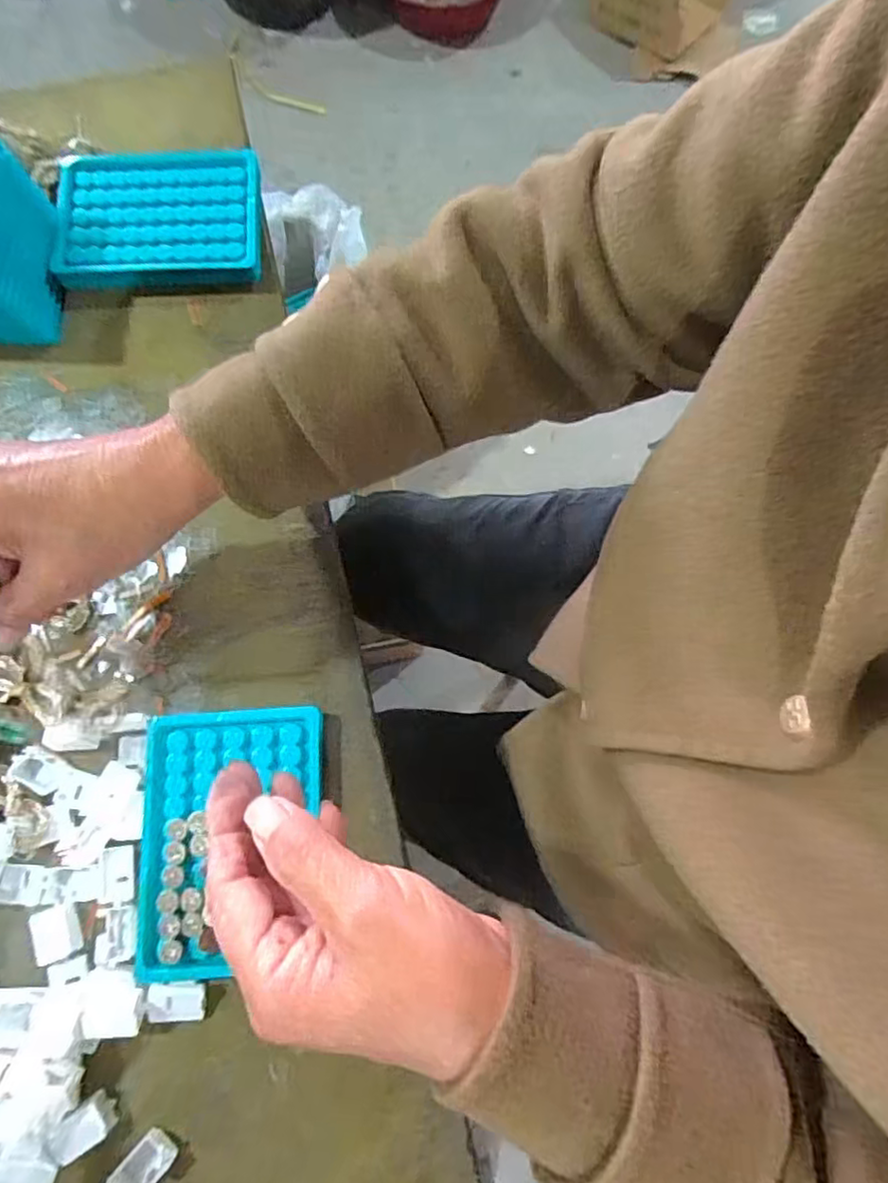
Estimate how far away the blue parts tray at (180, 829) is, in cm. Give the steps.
Endpoints: (237, 710), (221, 981)
Real span ≈ 14.4 cm
Span in pixels = √((237 - 221)² + (981 - 710)²) = 271 px
Focal length ≈ 630 px
Distance from the camera = focal length × real span / span in pixels = 630 × 14.4 / 271 = 33.5 cm
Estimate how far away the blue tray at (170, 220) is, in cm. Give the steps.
Endpoints: (58, 226), (262, 218)
Real span ≈ 14.1 cm
Span in pixels = √((262 - 58)² + (226 - 218)²) = 204 px
Distance from the camera = focal length × real span / span in pixels = 630 × 14.1 / 204 = 43.5 cm
